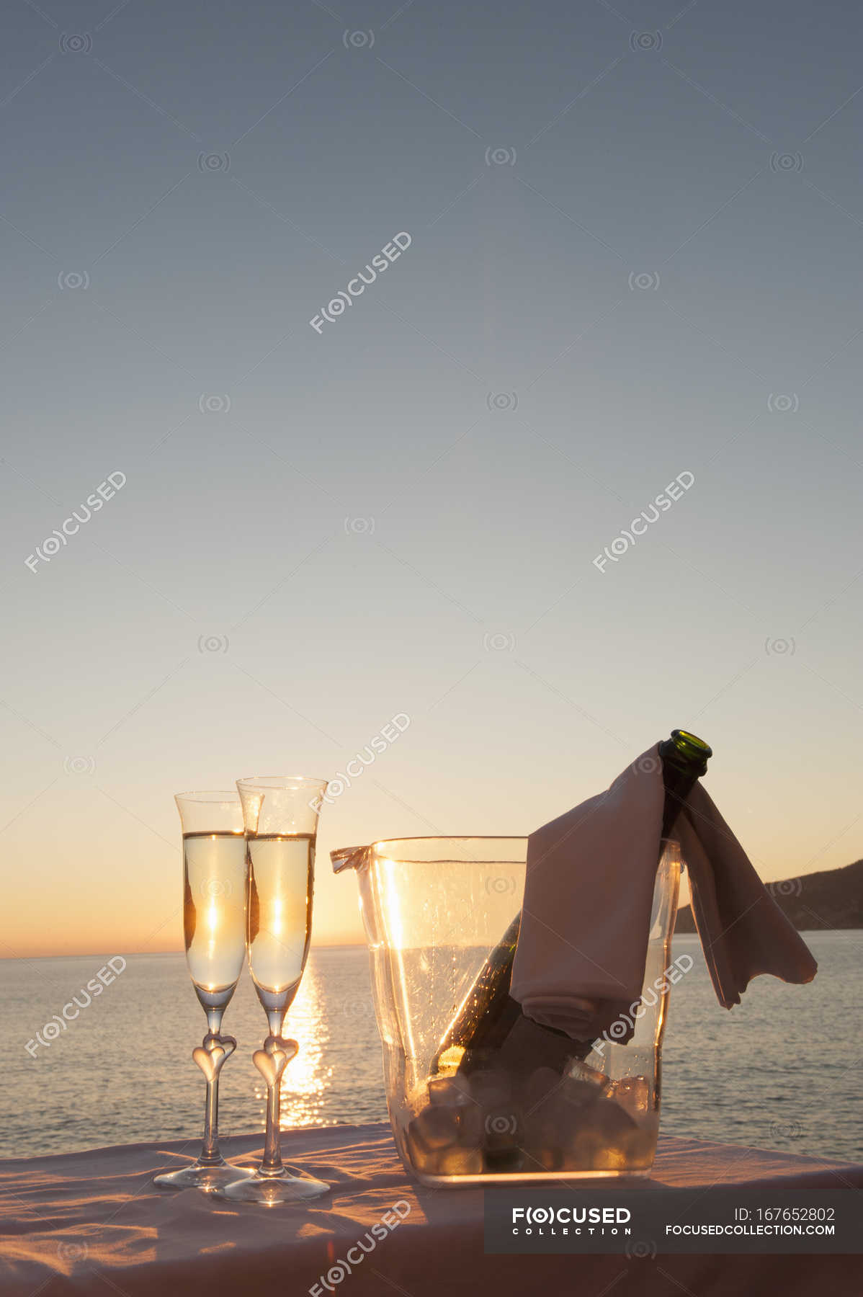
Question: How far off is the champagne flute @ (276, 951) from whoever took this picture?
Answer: Depth: 78.2 cm.

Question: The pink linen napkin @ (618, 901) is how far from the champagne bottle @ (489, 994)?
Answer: My estimate is 10.2 cm.

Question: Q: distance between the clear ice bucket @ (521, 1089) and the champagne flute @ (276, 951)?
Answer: 15.5 cm or so.

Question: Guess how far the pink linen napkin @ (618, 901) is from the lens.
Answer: About 74.7 cm from the camera.

